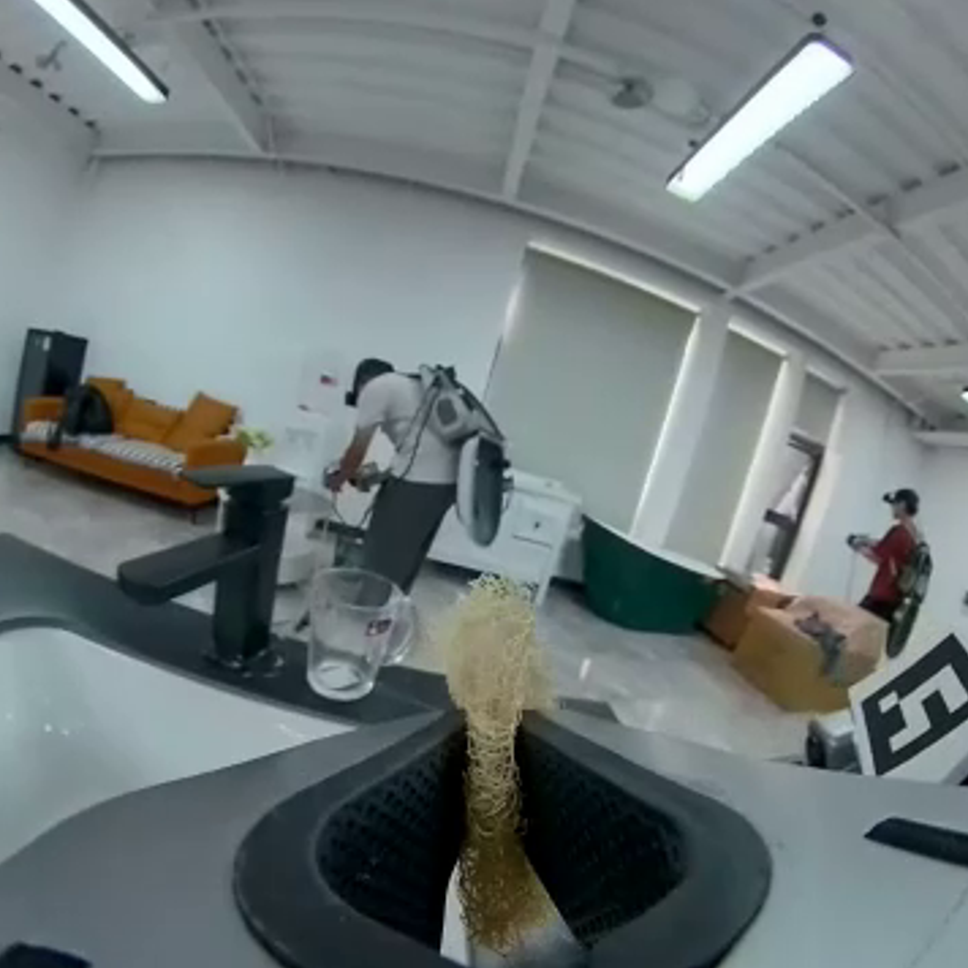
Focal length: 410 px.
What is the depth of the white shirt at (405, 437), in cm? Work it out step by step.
Real size ≈ 44.3 cm
Edge pixels: (375, 382), (430, 483)
Size in the image = sqrt((430 - 375)^2 + (483 - 382)^2) = 115 px
Depth = focal length * real size / size in the image = 410 * 44.3 / 115 = 157.9 cm
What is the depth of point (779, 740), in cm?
172.1
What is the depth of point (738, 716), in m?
1.914
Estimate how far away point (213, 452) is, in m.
2.332
